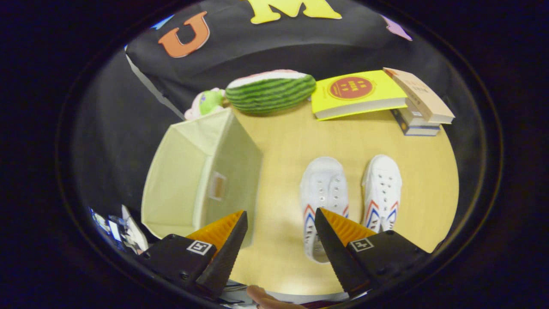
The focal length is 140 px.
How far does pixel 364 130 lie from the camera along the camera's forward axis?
1.037ft

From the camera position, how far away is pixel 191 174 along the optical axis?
1.081ft

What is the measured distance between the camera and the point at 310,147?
33.9cm

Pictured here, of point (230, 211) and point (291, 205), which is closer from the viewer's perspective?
point (230, 211)

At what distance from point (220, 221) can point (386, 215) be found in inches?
10.21

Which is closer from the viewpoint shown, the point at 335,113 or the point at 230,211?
the point at 230,211

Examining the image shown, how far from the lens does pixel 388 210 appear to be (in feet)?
0.551

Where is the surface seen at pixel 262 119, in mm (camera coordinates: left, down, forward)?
(54, -141, 442)

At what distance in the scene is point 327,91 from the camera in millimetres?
346

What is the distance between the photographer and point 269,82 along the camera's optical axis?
309 millimetres

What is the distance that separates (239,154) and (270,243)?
22.4cm

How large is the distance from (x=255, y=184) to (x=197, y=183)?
0.631 ft

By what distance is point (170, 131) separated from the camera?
25.8 cm

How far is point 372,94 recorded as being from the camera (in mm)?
244

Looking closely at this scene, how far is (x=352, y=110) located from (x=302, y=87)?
6.04 inches

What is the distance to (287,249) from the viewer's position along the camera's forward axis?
0.718ft

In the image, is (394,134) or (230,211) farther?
(394,134)

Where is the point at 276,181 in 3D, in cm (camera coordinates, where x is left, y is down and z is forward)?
(0.5, 6.7, 31.2)

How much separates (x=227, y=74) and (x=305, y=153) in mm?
563

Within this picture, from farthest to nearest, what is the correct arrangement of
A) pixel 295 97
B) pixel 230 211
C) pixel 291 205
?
pixel 295 97, pixel 291 205, pixel 230 211

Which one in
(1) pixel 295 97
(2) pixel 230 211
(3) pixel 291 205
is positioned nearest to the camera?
(2) pixel 230 211

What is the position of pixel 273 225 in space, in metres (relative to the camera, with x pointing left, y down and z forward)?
(0.010, 0.168, 0.257)

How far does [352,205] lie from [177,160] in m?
0.428
